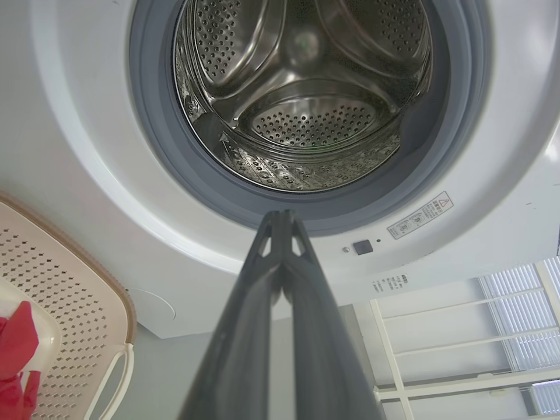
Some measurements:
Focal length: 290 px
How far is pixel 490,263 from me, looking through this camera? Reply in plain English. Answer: From the lens, pixel 490,263 is about 0.366 m away.
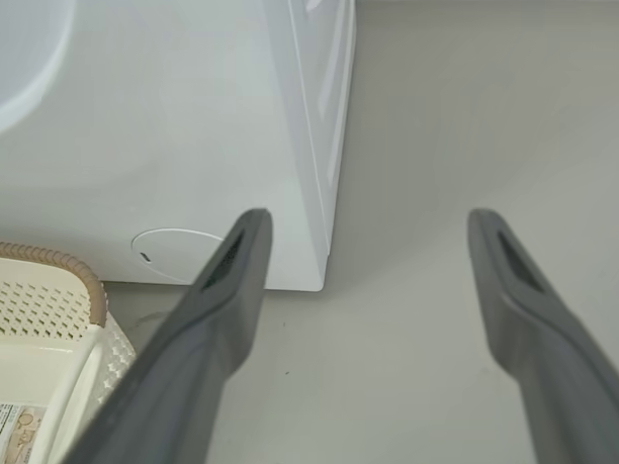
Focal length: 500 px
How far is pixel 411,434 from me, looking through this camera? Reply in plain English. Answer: From the lens, pixel 411,434 is about 0.461 m away.
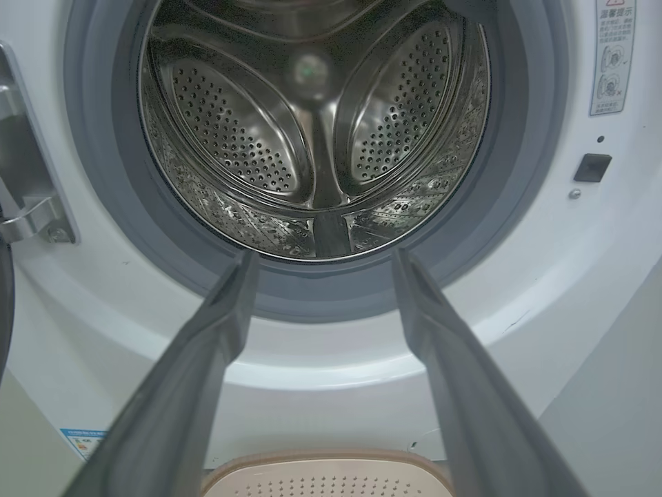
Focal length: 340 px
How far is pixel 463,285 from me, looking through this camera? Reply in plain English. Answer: From the lens, pixel 463,285 is about 0.328 m away.
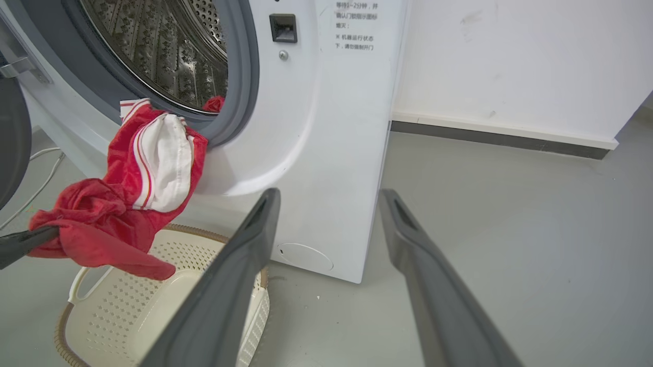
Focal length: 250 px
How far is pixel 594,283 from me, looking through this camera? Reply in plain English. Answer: From the lens, pixel 594,283 is about 0.505 m away.
